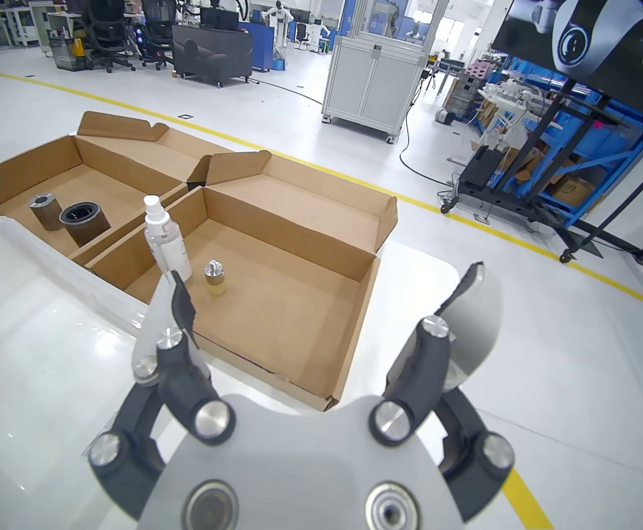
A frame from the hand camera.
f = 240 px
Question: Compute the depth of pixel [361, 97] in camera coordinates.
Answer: 2265 millimetres.

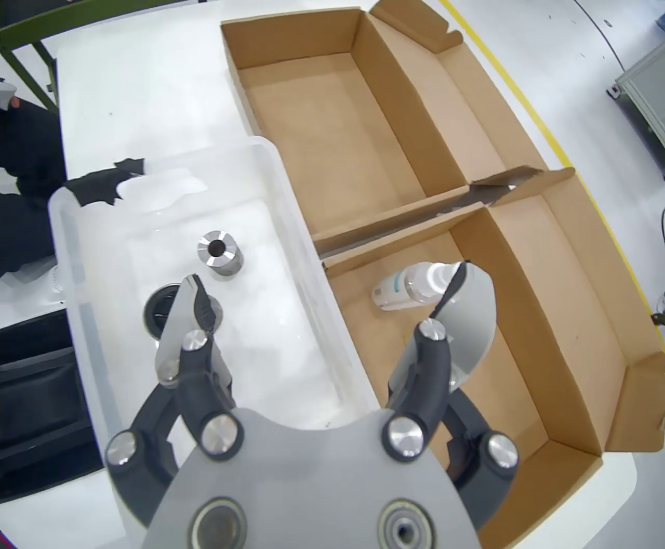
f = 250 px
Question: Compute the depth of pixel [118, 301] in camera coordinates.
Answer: 266 millimetres.

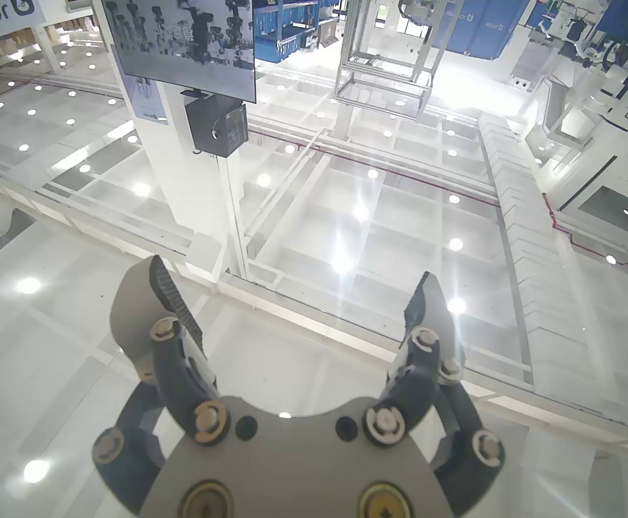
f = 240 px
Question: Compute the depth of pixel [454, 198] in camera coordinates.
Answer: 4365 millimetres.

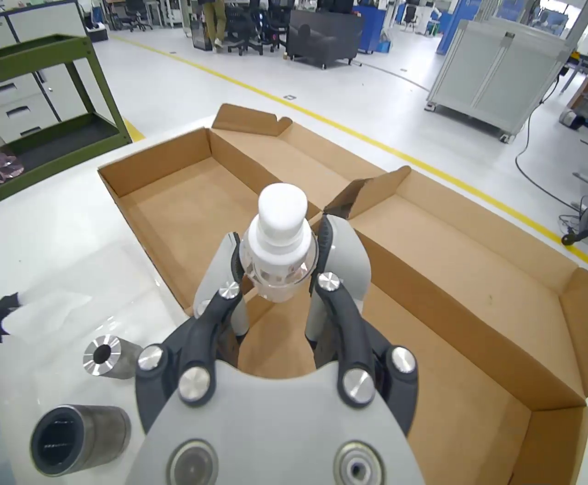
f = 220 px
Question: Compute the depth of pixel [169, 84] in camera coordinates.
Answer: 2283 millimetres.

